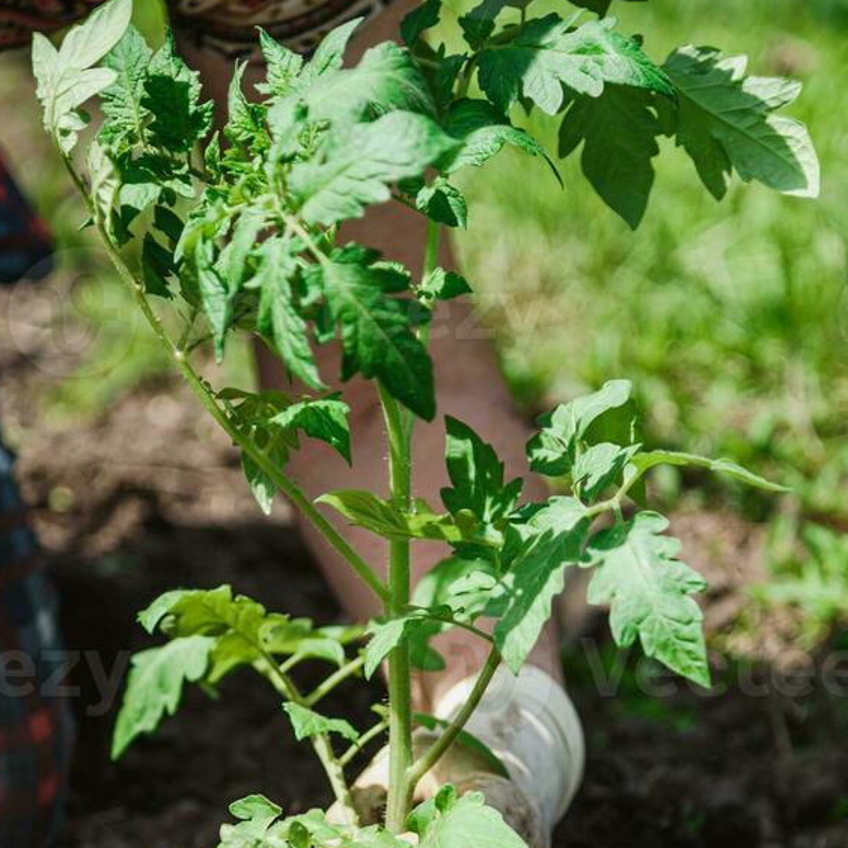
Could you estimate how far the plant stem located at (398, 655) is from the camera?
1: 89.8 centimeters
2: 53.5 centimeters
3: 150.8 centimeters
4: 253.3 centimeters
1
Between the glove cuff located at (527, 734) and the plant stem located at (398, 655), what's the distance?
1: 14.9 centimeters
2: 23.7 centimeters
1
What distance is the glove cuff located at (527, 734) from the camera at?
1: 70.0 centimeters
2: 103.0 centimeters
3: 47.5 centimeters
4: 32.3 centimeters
2
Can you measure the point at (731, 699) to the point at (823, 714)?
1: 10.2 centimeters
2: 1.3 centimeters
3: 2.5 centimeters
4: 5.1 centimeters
4
